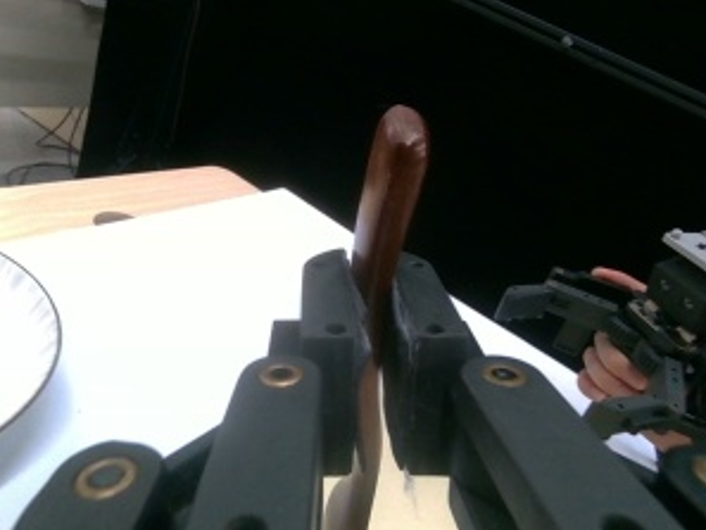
camera range to the handle located at [388, 215] (centimeters): 8.7
greater camera distance (point [203, 357], point [184, 196]): point [184, 196]
estimated depth of point [284, 200] (centimeters): 63.8
